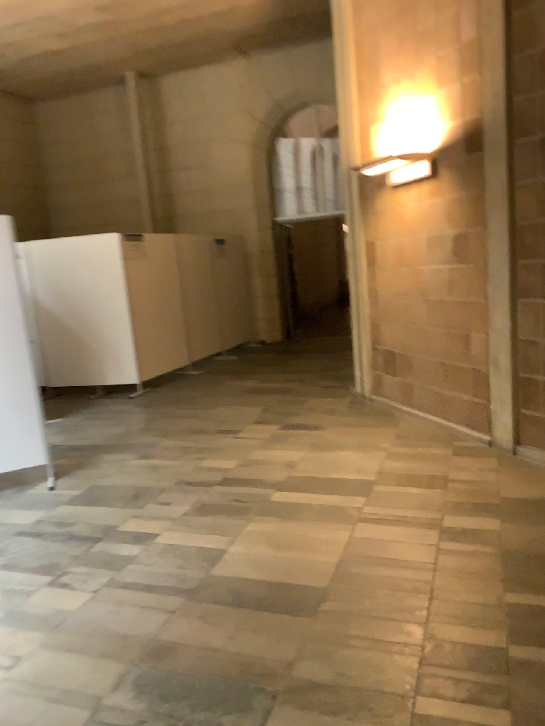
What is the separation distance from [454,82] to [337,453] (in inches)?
109

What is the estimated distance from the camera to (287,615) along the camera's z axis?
2.55m

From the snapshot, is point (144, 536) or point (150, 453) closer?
point (144, 536)

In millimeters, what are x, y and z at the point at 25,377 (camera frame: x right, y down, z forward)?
(-1771, 117, 4309)

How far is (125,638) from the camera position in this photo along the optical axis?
2475 mm

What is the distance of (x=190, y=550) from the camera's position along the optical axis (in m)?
3.18

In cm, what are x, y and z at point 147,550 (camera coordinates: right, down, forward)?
(-67, 101, 321)

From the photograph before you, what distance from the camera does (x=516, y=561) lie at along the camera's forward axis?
9.30ft

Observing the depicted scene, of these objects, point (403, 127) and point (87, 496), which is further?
point (403, 127)

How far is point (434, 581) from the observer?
2.71 metres

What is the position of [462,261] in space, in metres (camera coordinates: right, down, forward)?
(1.38, -0.73, 4.40)

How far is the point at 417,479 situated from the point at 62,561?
7.18 ft

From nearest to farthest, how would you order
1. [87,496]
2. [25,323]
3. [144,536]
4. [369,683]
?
[369,683] < [144,536] < [87,496] < [25,323]

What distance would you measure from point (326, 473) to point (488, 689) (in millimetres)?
2133

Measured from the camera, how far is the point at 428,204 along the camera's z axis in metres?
4.64

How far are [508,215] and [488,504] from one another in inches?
72.8

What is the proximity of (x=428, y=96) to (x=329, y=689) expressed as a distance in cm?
401

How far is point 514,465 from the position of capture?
4.07 metres

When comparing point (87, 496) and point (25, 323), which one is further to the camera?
point (25, 323)

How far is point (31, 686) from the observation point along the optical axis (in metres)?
2.22

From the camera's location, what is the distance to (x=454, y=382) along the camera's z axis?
469cm

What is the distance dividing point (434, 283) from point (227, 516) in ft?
8.06

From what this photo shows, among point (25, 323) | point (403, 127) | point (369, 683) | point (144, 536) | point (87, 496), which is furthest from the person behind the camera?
point (403, 127)
